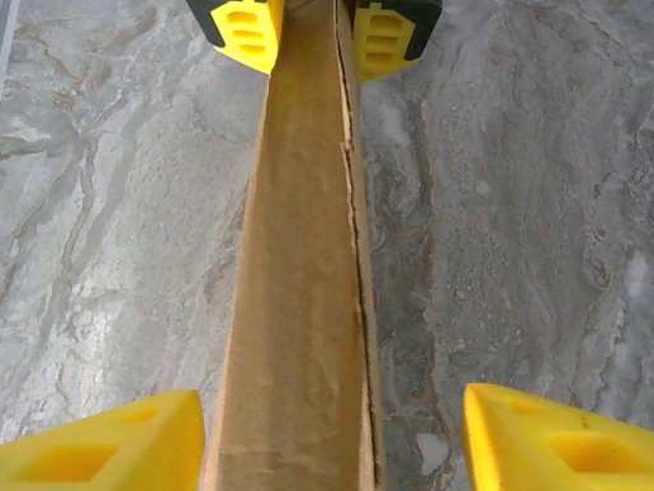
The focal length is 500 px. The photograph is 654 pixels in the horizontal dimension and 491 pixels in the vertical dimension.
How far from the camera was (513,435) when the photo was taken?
7.2 cm

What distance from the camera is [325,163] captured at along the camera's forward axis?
0.16 metres

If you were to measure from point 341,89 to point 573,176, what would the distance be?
256mm

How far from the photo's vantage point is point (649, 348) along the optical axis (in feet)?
1.01

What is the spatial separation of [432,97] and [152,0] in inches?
10.47

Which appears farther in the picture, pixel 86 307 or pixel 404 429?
pixel 86 307

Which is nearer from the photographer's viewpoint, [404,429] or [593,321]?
[404,429]

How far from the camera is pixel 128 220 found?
348mm

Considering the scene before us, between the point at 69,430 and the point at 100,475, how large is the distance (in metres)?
0.01

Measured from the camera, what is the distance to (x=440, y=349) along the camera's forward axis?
1.015 feet

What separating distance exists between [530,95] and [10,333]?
0.41 metres

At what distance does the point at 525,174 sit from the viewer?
1.170ft

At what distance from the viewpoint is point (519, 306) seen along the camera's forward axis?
1.046 feet

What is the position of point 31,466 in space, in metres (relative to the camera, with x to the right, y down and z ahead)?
(-0.040, 0.030, 0.068)

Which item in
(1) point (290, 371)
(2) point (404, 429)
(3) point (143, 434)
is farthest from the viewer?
(2) point (404, 429)

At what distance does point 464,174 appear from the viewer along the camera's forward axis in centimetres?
35.7

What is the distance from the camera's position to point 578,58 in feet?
1.31

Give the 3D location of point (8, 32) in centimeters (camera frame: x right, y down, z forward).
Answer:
(-28.3, -18.9, 42.8)

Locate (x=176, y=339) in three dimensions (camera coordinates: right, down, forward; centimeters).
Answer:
(-9.5, 5.9, 31.5)

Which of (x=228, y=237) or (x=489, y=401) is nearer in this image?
(x=489, y=401)

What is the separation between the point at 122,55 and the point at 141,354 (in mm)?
254

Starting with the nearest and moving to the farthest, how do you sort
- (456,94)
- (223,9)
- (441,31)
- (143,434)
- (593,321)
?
(143,434) → (223,9) → (593,321) → (456,94) → (441,31)

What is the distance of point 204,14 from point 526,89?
1.008ft
